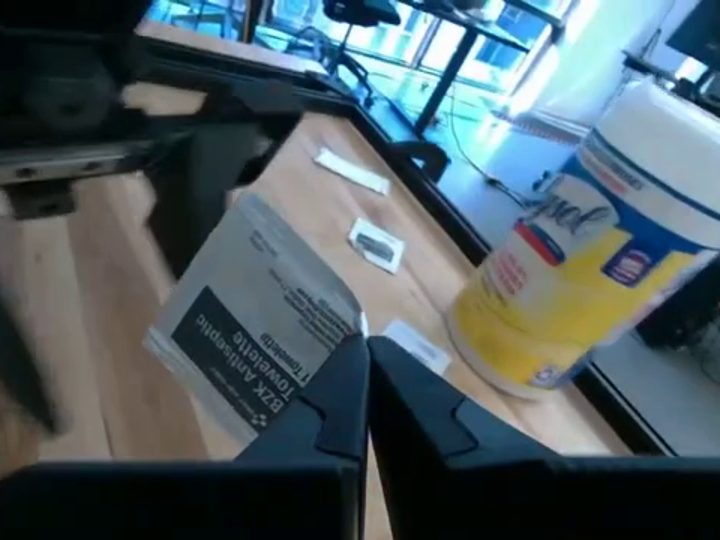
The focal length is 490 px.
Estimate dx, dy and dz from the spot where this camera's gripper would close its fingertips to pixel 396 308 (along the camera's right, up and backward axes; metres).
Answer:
(0.026, -0.012, -0.284)

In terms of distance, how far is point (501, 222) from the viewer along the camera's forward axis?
3008 millimetres

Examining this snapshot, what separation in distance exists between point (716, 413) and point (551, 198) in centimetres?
278.4

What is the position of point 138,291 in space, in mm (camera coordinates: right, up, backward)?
(-136, -13, -288)

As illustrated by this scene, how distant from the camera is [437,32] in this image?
13.136ft

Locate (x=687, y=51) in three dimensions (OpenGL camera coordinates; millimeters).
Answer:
(1897, 1269, -2943)

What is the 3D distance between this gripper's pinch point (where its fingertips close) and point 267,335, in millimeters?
37

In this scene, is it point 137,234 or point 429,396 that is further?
point 137,234

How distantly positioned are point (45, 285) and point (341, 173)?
0.326 meters

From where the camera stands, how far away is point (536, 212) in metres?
0.338

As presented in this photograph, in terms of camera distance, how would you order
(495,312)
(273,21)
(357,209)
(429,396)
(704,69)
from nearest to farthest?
(429,396) → (495,312) → (357,209) → (704,69) → (273,21)

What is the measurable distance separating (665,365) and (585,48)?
333.6 cm

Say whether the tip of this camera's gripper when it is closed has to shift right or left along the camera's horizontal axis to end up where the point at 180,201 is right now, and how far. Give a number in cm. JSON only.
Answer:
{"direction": "left", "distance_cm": 6.6}

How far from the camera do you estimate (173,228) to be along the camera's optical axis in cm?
17.2

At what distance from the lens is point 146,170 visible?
0.177 m

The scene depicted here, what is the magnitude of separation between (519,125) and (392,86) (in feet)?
5.185

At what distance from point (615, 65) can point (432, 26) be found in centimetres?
196.6

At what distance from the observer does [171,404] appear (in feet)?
0.804

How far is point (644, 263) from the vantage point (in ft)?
0.962

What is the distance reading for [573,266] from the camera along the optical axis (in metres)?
0.312

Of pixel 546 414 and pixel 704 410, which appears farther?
pixel 704 410

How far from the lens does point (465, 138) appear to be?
3.861m

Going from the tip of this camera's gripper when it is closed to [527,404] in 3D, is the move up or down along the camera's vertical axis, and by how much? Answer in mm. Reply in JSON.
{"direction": "down", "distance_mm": 83}

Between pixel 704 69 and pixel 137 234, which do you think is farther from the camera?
pixel 704 69

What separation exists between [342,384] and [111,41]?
0.138 m

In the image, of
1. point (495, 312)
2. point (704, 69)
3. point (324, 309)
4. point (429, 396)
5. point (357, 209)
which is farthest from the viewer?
point (704, 69)

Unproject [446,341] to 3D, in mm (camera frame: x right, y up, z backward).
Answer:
(67, -56, -388)
